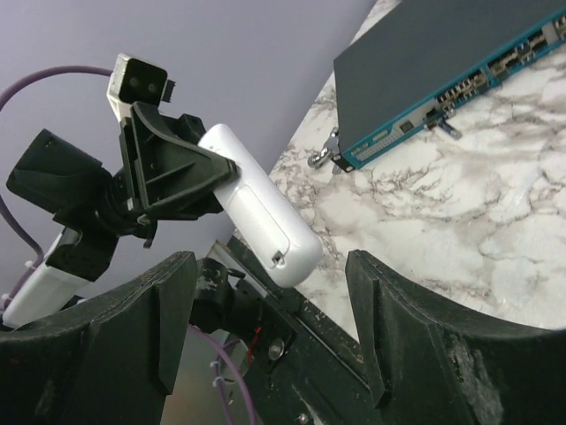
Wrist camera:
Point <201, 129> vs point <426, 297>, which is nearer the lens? Point <426, 297>
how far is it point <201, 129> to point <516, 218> ~31.7 centimeters
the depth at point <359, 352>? ~39.3 centimeters
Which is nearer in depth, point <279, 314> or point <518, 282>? Point <518, 282>
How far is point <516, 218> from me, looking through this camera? ~33.3 centimeters
